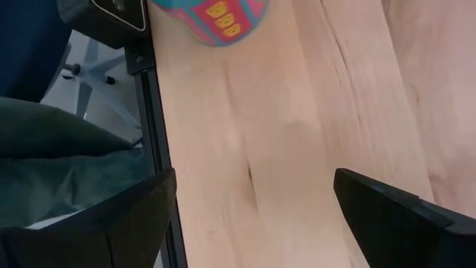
How far ahead of the fingertips, along the approach axis, is the black rail seen at x=152, y=134 (metres)? A rough figure will do. Format: JSON Answer: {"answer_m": 0.07}
What lateral correction lines the TCP up with the black rail seen at x=152, y=134 (metres)? A rough figure will do. Format: JSON Count right as positive. Answer: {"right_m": -0.07}
